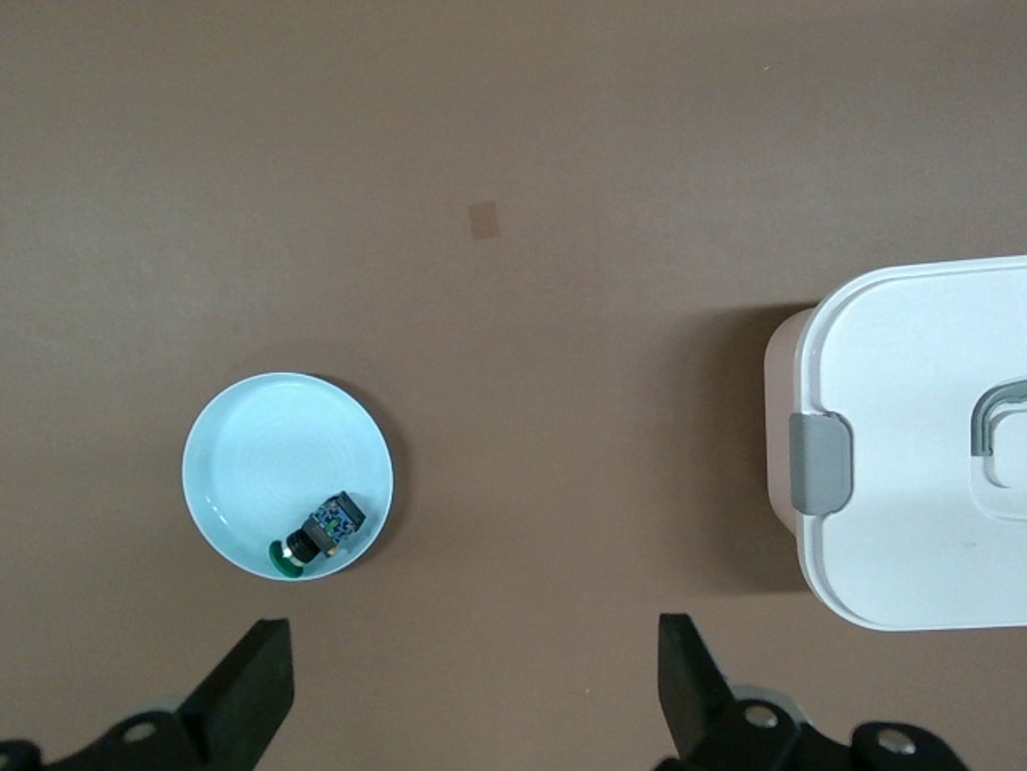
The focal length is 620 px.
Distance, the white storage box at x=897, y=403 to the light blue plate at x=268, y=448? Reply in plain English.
approx 49.1 centimetres
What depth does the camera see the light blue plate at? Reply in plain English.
Somewhere near 55.2 centimetres.
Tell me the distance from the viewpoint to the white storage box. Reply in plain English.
38.8 centimetres.
